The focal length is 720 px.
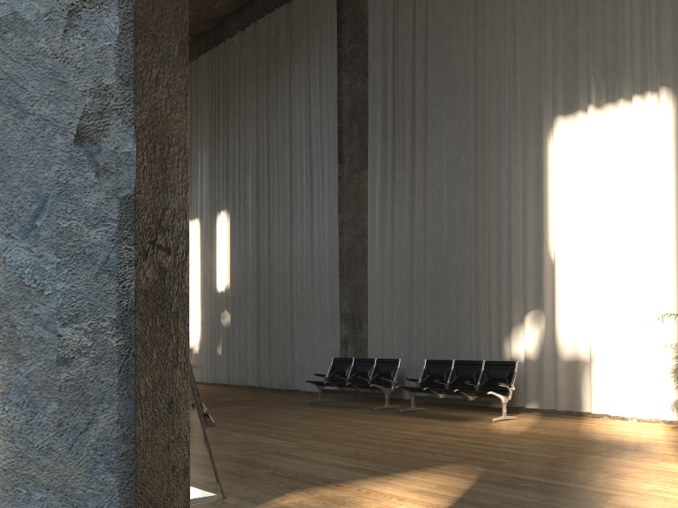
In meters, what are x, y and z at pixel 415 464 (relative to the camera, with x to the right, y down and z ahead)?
(0.70, 1.91, 6.35)

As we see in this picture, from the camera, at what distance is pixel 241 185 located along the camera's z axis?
1772 centimetres

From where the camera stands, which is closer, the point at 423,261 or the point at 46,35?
the point at 46,35

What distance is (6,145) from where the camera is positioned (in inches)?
45.5

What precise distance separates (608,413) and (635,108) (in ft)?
13.8

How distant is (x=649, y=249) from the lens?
958 cm

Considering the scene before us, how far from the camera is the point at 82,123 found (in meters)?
1.15

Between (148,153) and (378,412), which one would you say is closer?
(148,153)

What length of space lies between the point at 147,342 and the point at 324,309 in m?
13.7

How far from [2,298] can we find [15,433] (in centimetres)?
21

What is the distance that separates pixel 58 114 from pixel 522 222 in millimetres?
10677

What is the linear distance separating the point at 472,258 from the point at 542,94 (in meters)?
2.69

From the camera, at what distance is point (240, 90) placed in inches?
709

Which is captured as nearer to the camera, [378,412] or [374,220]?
[378,412]

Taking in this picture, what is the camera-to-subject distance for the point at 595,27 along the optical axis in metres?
10.6

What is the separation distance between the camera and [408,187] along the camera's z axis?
13138 millimetres

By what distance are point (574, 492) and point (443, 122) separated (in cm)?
856

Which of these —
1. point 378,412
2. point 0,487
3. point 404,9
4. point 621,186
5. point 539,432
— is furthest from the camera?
point 404,9

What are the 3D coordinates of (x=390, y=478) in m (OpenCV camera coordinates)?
(0.42, 1.83, 5.70)

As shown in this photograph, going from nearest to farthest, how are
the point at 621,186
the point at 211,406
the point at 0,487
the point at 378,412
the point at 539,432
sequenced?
1. the point at 0,487
2. the point at 539,432
3. the point at 621,186
4. the point at 378,412
5. the point at 211,406

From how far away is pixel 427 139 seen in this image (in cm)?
1296

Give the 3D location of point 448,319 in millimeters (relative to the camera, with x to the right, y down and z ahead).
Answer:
(1867, 1114, 12183)

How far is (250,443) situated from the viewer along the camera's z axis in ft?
25.6
